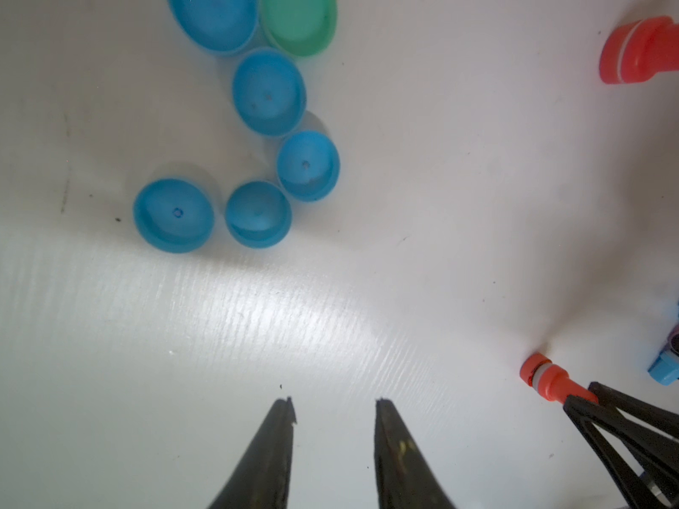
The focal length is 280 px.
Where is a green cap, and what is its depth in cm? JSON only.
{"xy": [300, 26], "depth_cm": 9.9}
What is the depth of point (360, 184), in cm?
13.0
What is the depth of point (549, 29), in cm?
13.5
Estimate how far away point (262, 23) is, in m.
0.095
